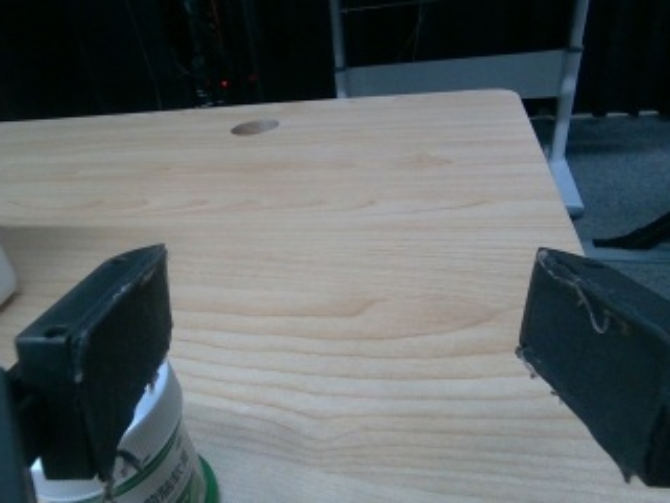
The depth of the spot at pixel (91, 160) is 16.9 inches.
The camera is separated from the spot at pixel (325, 53) by 76.2 inches.
The camera's distance to the spot at pixel (641, 89) is greater than its distance to the spot at pixel (656, 179) by 16.2 inches.
